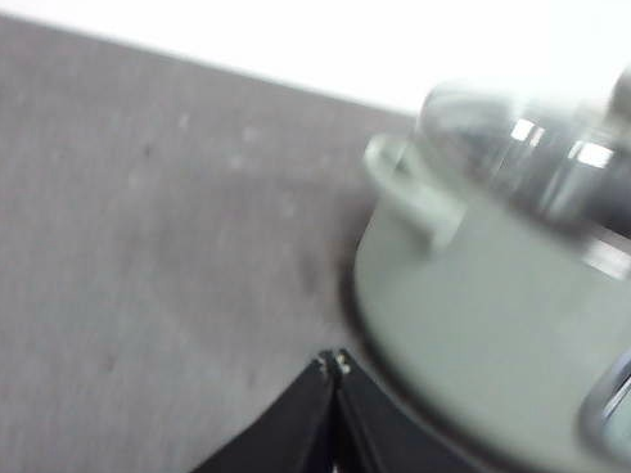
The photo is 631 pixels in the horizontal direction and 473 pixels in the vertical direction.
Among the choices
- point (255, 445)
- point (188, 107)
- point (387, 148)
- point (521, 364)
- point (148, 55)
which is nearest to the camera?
point (255, 445)

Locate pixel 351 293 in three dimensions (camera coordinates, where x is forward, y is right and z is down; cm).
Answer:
(41.4, 2.6, 4.1)

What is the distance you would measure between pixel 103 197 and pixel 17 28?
0.351 meters

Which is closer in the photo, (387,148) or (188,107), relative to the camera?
(387,148)

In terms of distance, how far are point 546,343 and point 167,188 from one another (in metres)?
0.311

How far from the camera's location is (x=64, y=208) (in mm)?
401

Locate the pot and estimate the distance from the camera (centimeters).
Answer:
(518, 329), 27.5 centimeters

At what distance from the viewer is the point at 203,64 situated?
2.449 feet

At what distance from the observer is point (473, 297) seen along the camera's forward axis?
286 mm

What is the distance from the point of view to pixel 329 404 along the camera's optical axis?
0.358 ft

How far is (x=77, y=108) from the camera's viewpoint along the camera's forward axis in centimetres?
53.8

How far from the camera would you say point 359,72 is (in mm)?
811

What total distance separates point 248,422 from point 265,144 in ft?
1.173

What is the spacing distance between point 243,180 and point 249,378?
23.6 centimetres

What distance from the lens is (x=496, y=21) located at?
80.2 centimetres

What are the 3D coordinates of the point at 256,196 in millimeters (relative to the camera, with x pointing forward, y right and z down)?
(499, -50, -34)

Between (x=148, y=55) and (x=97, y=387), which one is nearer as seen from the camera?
(x=97, y=387)

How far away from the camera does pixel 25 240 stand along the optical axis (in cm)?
36.1
